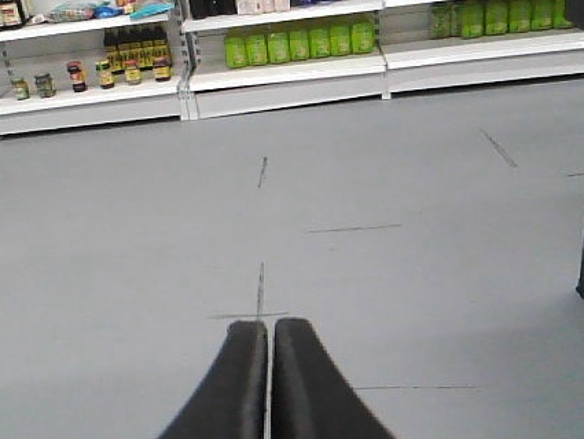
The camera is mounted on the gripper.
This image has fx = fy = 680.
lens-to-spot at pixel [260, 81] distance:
10 ft
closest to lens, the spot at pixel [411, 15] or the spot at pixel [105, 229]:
the spot at pixel [105, 229]
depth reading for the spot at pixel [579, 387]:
5 ft
